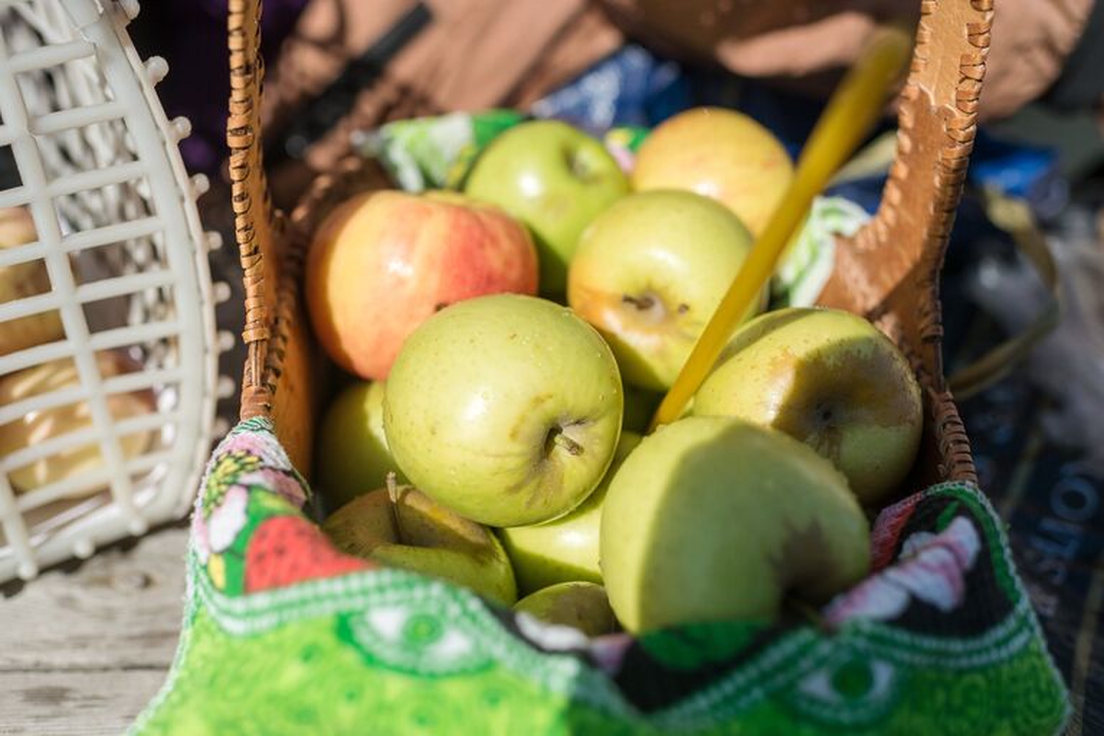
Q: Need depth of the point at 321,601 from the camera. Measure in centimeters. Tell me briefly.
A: Roughly 34.3 cm.
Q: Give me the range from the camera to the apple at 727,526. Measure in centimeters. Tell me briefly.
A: The camera is 35.4 cm from the apple at 727,526.
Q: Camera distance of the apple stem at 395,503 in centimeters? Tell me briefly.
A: It's roughly 42.6 cm from the lens.
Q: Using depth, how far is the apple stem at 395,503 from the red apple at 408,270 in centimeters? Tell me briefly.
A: Roughly 8.9 cm in a straight line.
